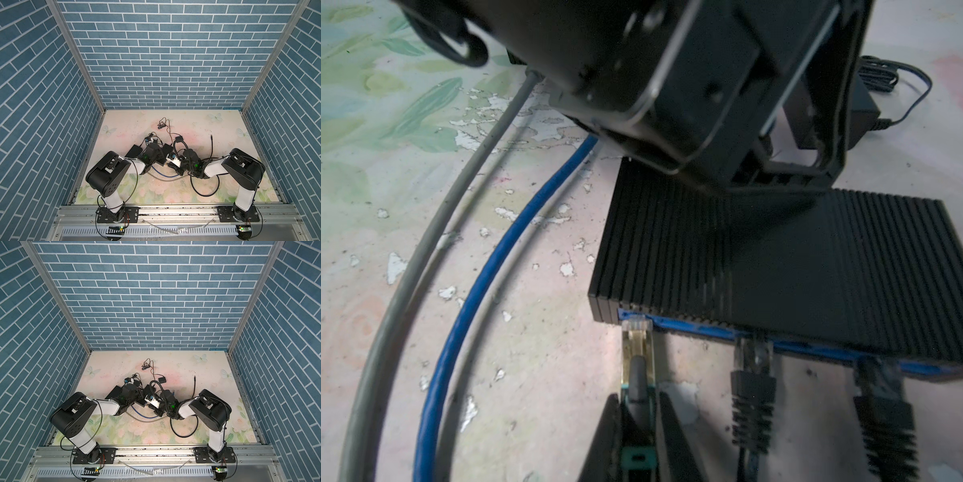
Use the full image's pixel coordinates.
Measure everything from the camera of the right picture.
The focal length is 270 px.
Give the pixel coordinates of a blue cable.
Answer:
(477, 292)

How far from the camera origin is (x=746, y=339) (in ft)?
0.331

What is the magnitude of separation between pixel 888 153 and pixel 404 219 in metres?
0.284

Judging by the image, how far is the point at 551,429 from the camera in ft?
0.317

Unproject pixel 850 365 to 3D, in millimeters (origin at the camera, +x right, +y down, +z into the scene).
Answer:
(83, 46, 108)

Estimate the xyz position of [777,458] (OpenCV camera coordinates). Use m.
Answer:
(0.048, 0.073, 0.095)

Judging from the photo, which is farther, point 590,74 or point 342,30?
point 342,30

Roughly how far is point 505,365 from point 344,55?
27.7cm

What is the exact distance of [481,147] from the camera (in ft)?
0.508

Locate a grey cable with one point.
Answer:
(410, 292)

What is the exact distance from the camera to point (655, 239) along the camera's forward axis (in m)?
0.113

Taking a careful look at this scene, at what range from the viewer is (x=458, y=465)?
91 millimetres

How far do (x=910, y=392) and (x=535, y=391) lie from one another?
149mm

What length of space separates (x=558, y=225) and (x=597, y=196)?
0.026 m

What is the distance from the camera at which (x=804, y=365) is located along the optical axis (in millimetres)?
111

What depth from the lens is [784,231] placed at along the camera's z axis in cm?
11.5

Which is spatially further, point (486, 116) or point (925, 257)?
point (486, 116)

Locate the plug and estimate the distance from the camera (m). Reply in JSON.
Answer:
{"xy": [637, 338], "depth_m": 0.097}

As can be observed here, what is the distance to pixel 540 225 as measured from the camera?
14.1cm

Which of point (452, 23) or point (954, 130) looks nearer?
point (452, 23)

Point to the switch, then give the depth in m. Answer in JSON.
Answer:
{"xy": [786, 267], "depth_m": 0.107}
